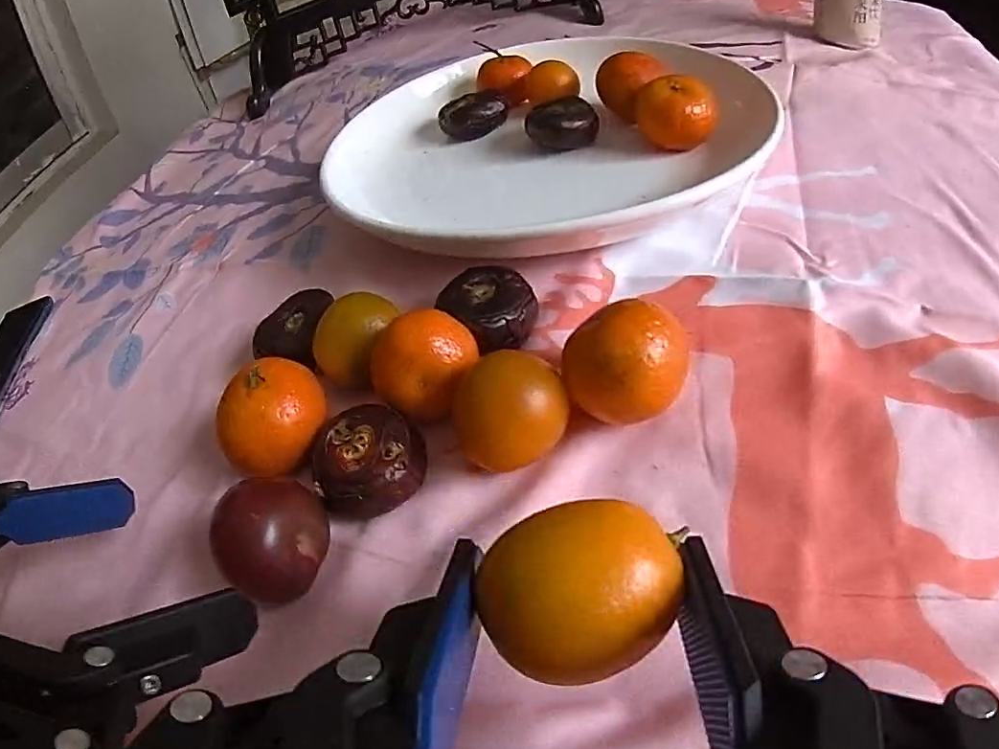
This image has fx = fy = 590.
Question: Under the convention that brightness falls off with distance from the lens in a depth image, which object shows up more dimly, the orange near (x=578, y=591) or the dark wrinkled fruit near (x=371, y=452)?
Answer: the dark wrinkled fruit

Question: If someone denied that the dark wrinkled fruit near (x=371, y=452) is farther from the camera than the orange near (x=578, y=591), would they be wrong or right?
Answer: wrong

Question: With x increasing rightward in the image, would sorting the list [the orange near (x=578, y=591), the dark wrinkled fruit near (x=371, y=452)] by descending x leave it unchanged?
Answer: yes

